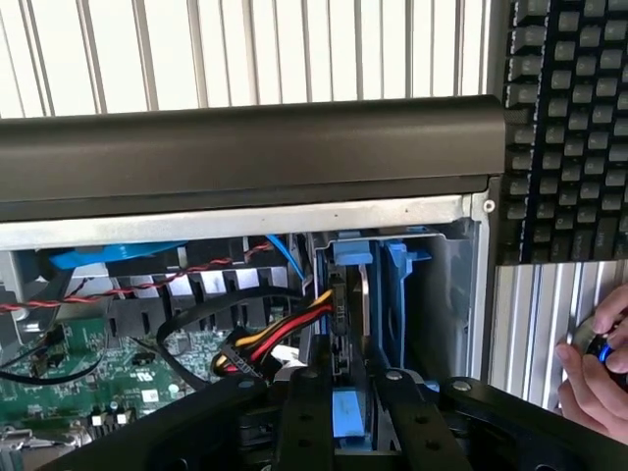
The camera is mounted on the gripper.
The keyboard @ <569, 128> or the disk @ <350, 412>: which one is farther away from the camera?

The keyboard

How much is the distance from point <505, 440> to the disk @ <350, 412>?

Roughly 11.2 centimeters

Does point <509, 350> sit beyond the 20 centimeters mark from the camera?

Yes

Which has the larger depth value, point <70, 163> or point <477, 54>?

Point <477, 54>

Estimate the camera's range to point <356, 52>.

Roughly 30.4 centimeters

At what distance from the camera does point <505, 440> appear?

Roughly 8.7 centimeters

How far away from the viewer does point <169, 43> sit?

Roughly 29.4 centimeters

